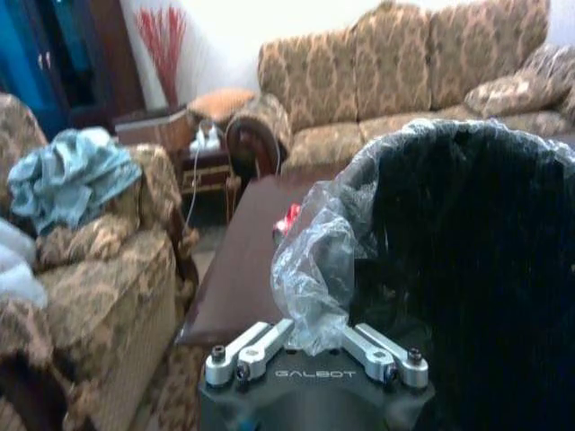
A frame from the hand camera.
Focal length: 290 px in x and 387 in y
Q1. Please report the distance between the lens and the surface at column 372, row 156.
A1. 0.19 m

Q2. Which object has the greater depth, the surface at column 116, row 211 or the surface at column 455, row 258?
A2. the surface at column 116, row 211

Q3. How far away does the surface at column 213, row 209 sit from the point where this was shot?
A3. 2.05 m

